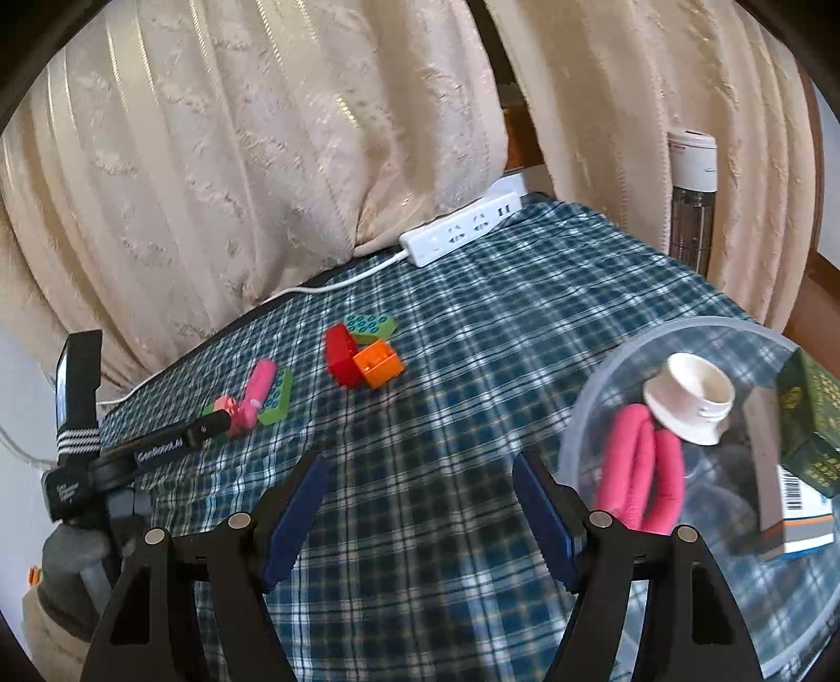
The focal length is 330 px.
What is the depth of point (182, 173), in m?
0.330
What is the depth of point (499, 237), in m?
0.404
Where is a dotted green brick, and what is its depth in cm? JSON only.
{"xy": [275, 408], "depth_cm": 28.4}
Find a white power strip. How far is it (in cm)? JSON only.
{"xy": [430, 242], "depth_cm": 39.5}
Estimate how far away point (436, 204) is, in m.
0.362
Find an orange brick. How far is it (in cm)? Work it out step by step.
Position in the image: (380, 363)
Opposite edges: (362, 373), (395, 352)
Size in pixels = √((395 - 362)² + (373 - 352)²) = 39 px
Actual size ≈ 3.2 cm
Depth = focal length · actual size / size in pixels = 330 · 3.2 / 39 = 27.1 cm
